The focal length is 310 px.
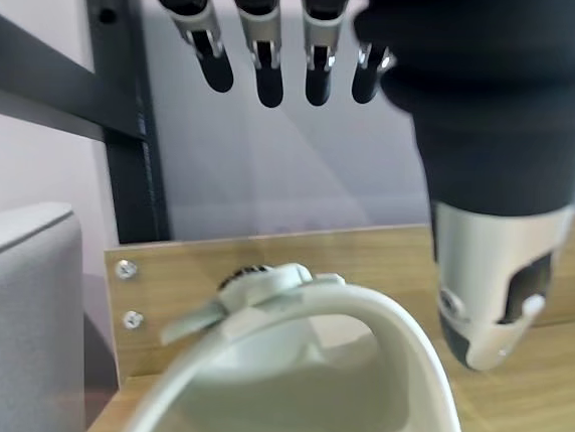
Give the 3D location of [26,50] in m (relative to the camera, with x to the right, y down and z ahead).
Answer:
(-0.108, -0.068, 0.137)

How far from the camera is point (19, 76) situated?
0.428 feet

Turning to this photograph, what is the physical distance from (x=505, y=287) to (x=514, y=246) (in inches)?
0.50

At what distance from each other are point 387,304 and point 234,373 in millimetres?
83

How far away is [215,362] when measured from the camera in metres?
0.141

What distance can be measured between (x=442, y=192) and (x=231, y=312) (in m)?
0.082

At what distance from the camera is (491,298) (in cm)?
7.4

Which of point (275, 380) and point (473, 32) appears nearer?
point (473, 32)

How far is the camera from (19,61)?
0.131 m

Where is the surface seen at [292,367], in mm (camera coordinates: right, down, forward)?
(2, 72, 148)

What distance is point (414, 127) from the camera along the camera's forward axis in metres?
0.066

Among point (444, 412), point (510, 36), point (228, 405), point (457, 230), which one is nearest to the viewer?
point (510, 36)

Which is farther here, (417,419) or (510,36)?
(417,419)

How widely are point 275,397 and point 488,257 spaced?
4.60 inches

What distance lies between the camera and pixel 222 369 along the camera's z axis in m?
0.143

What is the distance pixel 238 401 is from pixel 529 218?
0.134 m

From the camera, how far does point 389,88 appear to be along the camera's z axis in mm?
63

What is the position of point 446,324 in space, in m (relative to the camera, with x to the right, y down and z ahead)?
(0.046, 0.031, 0.087)

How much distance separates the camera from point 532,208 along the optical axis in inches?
2.31

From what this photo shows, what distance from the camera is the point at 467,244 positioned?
6.9 cm

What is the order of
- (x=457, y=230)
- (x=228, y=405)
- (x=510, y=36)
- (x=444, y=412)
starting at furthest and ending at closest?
(x=228, y=405) → (x=444, y=412) → (x=457, y=230) → (x=510, y=36)

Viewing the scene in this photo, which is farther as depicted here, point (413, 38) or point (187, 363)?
point (187, 363)

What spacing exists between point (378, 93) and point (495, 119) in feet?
0.870
